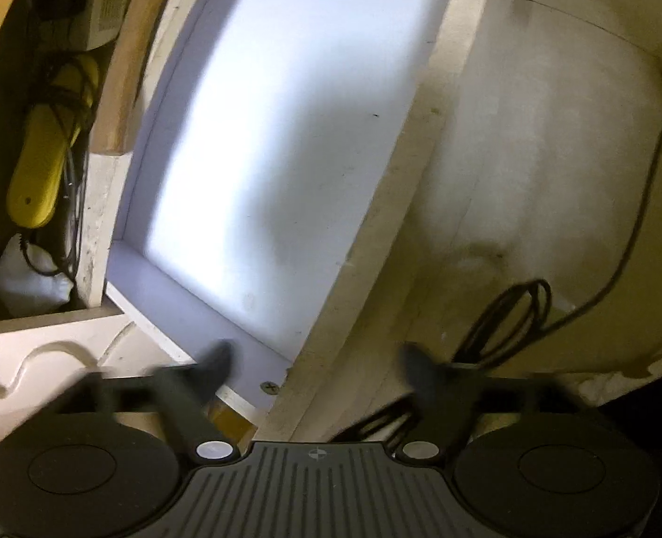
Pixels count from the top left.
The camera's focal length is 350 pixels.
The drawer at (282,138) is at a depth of 243 millimetres.
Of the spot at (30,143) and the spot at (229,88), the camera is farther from the spot at (229,88).
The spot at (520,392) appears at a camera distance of 82 millimetres.
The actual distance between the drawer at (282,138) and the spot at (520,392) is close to 225 millimetres.
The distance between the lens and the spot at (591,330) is 238 millimetres.
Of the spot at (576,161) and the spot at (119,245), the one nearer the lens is the spot at (576,161).
